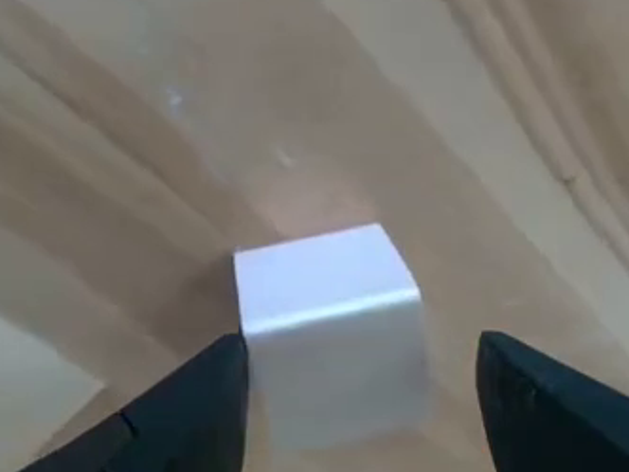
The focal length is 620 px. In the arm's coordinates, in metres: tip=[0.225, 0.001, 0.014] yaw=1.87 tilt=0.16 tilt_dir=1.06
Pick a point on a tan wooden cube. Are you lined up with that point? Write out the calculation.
Tan wooden cube: pixel (328, 332)
Going straight down, the gripper lands at: (371, 357)
Offset right in the picture ≈ -0.008 m
Offset up in the picture ≈ 0.008 m
Picture right, in the arm's axes = (cos(yaw), sin(yaw)) = (cos(1.87), sin(1.87)) = (-0.295, 0.956)
Picture up, in the arm's axes = (-sin(yaw), cos(yaw)) = (-0.956, -0.295)
Move = offset right × picture right + offset up × picture up = -0.008 × (-0.295, 0.956) + 0.008 × (-0.956, -0.295) = (-0.005, -0.010) m
New position = tip + move = (0.225, 0.001) + (-0.005, -0.010) = (0.220, -0.009) m
Length of the move = √((-0.005)² + (-0.010)²) = 0.011 m
Lined up (within 0.02 m)? 0.011 < 0.02, so yes
